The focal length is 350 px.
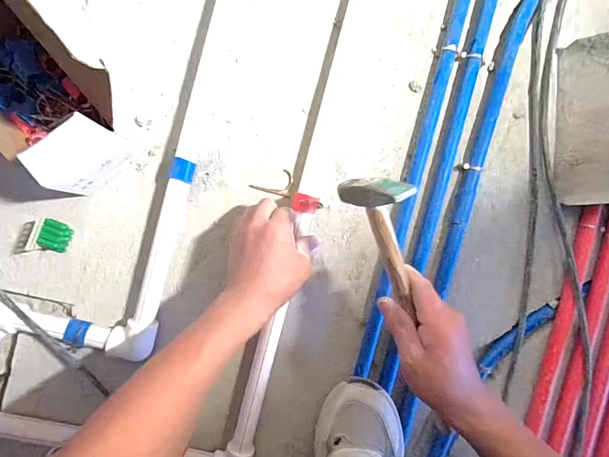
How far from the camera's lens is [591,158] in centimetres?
46.4

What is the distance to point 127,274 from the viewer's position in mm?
446

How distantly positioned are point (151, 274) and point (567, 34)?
0.645 m

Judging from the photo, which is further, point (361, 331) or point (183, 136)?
point (361, 331)

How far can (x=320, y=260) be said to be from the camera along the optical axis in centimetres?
47.2

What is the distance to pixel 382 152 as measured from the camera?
1.549 feet

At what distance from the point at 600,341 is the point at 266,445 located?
0.490 meters

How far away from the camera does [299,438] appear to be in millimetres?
459

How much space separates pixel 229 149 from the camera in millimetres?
451

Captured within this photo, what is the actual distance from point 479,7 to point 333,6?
0.197m

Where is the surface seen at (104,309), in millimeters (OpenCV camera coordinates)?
(-258, 105, 447)

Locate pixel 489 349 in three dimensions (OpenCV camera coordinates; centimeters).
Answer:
(27.0, 17.6, 50.3)

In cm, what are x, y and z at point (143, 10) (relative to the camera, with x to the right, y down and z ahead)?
(-20.7, -28.0, 44.4)

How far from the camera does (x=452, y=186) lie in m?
0.478

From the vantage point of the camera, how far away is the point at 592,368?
49.1 centimetres

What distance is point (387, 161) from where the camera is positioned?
0.474 metres

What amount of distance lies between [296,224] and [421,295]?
17.2 cm

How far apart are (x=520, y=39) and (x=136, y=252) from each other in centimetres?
58.5

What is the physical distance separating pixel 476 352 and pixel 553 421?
0.141 meters

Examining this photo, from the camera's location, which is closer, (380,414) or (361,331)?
(380,414)
